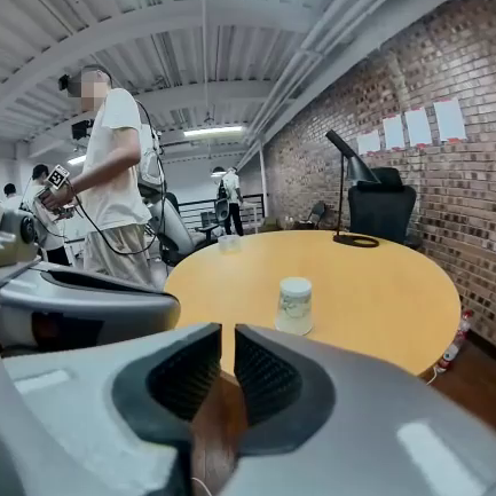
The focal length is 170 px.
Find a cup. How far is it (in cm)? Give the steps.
Pixel: (293, 302)
Opposite edges: (278, 306), (311, 306)
Apparent size = 311 - 278 = 33 px
True size ~ 5.7 cm
Distance from the camera = focal length * true size / apparent size = 170 * 5.7 / 33 = 29.4 cm
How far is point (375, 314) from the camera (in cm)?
28.3
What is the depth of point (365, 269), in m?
0.46
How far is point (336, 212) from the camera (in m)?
2.17
